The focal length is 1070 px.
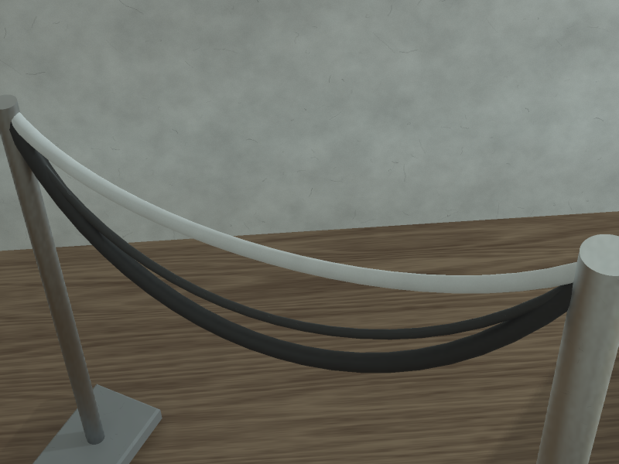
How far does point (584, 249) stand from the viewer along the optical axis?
479 millimetres

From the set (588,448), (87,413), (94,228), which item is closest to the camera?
(588,448)

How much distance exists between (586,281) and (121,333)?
530mm

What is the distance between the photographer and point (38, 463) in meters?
0.81

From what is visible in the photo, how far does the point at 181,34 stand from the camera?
3.436 feet

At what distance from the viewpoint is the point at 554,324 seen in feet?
3.00

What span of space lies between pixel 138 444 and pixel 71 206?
259 millimetres

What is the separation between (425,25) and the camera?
3.472 feet

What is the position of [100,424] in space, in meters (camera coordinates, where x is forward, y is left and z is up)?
(0.808, 0.158, -0.146)

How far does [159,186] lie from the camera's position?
117.7cm

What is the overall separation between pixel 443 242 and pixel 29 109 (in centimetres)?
44.5

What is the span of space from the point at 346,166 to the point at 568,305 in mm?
688

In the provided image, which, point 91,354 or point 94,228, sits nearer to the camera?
point 94,228

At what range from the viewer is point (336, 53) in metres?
1.07

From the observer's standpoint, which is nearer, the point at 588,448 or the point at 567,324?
the point at 567,324

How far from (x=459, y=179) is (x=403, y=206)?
0.07m

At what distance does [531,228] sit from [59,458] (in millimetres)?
474

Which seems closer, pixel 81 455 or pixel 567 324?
pixel 567 324

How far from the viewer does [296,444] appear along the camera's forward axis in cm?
83.0

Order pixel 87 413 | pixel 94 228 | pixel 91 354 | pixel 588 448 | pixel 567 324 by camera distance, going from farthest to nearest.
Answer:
pixel 91 354
pixel 87 413
pixel 94 228
pixel 588 448
pixel 567 324

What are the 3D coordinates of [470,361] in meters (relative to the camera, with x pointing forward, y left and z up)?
(0.886, -0.133, -0.107)

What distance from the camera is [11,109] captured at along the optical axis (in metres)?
0.60

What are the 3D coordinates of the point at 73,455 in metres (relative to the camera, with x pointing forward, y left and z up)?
(0.810, 0.179, -0.169)
